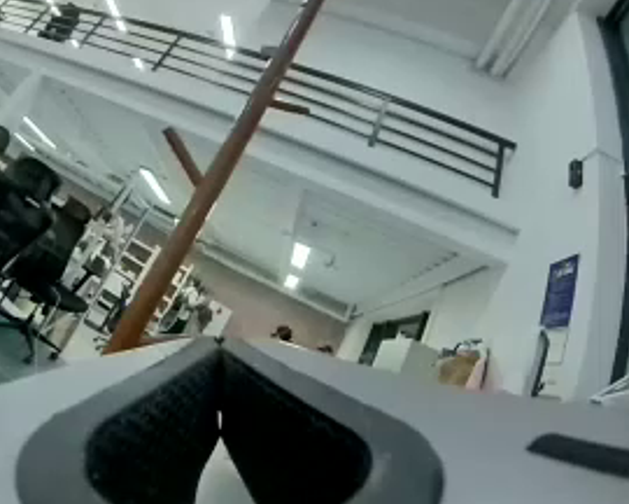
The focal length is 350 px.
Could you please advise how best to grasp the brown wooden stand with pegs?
Grip its main shaft, avoiding the pegs.
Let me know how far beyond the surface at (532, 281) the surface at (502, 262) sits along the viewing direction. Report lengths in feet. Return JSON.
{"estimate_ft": 1.8}
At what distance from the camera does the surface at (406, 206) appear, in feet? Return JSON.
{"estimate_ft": 11.3}
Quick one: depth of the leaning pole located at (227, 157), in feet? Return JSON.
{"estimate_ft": 1.5}
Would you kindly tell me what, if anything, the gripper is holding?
Nothing that can be seen.
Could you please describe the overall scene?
This is a tilted view of a bright indoor workspace with white walls, ceiling lights and an upper level with a dark railing. A brown wooden stand with pegs rises behind the gripper, and black office chairs and cluttered shelving are on the left. A dark blue poster hangs on the wall at the right.
